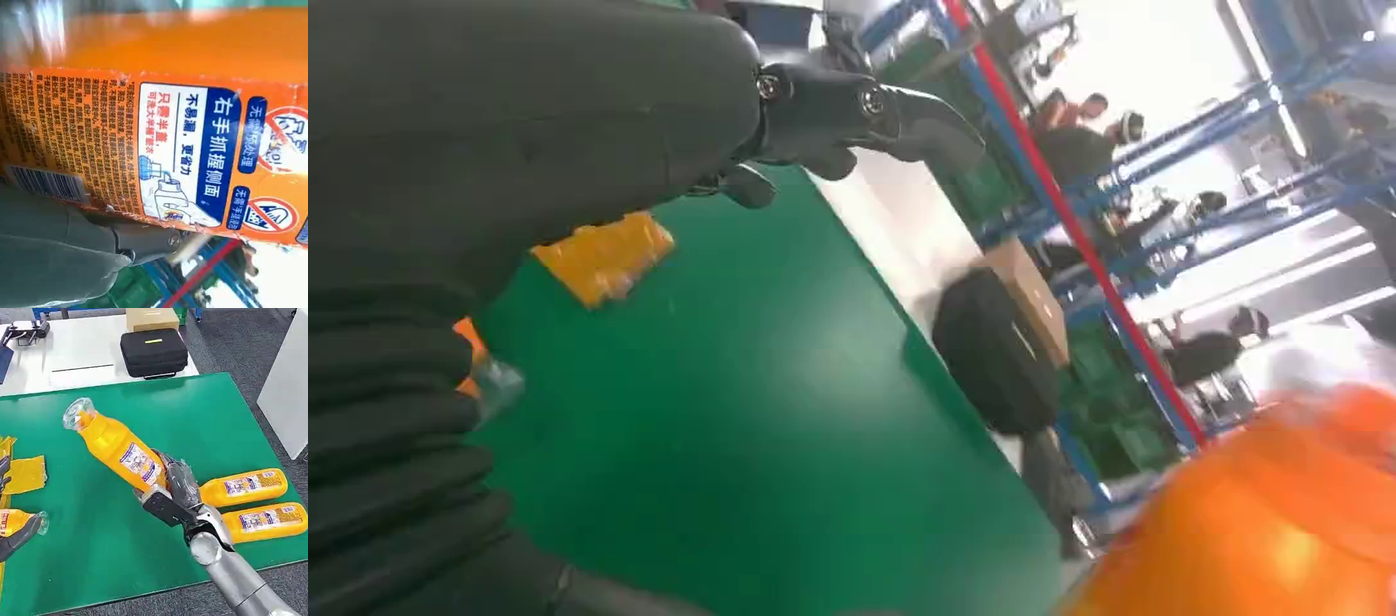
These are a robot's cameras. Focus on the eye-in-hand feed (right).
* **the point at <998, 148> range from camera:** 226.4 cm.
